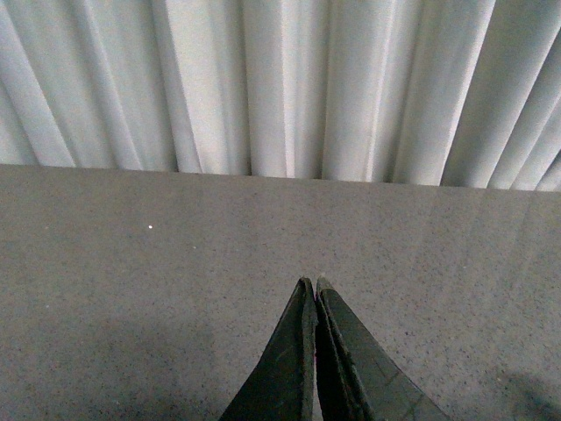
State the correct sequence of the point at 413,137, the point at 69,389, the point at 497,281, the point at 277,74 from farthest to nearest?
the point at 413,137 → the point at 277,74 → the point at 497,281 → the point at 69,389

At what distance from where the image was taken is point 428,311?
380 millimetres

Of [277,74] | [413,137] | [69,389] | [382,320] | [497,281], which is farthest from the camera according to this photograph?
[413,137]

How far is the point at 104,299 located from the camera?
1.289 ft

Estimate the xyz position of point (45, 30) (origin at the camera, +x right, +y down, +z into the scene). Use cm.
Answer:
(-35.1, -27.7, 51.8)

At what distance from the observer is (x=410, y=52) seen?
20.35 inches

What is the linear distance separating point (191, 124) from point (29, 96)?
0.27 m

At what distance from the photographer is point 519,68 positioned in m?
0.47

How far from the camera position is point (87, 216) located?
53.1cm

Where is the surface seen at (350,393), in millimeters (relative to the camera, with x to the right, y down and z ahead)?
(13, 33, 64)

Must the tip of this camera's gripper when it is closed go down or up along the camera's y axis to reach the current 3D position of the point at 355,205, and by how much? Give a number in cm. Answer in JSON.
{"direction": "up", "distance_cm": 3.7}

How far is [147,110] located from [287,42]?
0.852ft

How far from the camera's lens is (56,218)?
20.61 inches

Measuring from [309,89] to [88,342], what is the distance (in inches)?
17.81

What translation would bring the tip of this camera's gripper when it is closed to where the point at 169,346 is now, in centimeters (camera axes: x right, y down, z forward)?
(-11.7, 10.7, 23.9)

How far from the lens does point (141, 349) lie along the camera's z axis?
33.8cm

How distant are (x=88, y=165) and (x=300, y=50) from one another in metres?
0.45

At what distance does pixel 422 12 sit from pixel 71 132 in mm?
599

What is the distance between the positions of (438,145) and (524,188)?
18.7 cm

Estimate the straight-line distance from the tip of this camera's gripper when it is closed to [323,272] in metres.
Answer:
0.34

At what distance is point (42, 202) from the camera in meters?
0.56

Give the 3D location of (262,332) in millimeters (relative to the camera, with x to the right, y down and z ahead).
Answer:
(-18, 119, 355)

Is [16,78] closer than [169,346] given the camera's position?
No

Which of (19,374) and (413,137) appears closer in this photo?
(19,374)

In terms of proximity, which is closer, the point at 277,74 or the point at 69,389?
the point at 69,389

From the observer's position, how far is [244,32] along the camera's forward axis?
1.649ft

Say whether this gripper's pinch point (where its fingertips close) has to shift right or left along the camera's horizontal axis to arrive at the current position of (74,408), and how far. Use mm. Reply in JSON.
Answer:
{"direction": "left", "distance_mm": 182}
